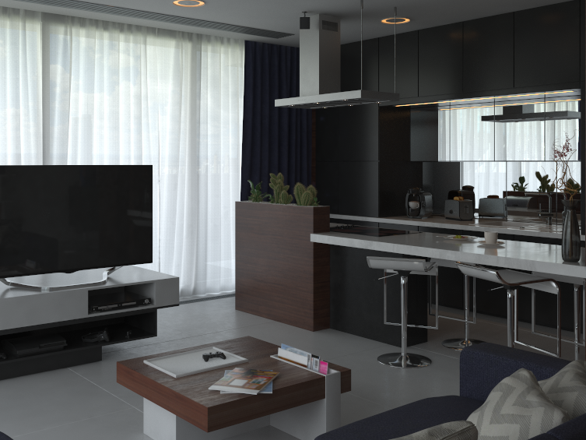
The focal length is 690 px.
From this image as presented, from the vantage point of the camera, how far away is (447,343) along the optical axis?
5.05m

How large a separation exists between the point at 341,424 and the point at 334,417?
341 millimetres

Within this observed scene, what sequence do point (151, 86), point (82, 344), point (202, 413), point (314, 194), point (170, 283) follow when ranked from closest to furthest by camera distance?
point (202, 413)
point (82, 344)
point (170, 283)
point (314, 194)
point (151, 86)

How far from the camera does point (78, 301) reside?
4.38 metres

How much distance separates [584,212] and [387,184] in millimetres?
2090

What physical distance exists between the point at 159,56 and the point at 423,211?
9.67 ft

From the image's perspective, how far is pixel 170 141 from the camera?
649 cm

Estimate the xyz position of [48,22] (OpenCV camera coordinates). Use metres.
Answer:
(-2.06, -1.66, 5.62)

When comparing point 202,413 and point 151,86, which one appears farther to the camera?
point 151,86

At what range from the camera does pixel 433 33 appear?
6.22 metres

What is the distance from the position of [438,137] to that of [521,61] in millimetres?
1411

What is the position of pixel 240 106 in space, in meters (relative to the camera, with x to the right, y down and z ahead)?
(-0.54, -1.16, 6.97)

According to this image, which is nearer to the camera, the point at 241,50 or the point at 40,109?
the point at 40,109

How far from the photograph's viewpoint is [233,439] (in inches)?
131

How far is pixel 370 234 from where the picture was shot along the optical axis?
5.22m

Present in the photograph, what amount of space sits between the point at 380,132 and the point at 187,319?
265 centimetres

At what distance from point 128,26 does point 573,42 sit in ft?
12.3

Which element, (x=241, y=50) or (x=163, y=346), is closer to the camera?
(x=163, y=346)

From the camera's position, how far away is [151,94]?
6305 millimetres

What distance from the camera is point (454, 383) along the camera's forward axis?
4.19m

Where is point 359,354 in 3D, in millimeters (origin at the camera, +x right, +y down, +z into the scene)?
(453, 911, 4788)

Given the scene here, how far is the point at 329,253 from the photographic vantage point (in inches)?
216

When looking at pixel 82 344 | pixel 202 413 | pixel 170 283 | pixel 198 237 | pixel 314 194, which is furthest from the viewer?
pixel 198 237
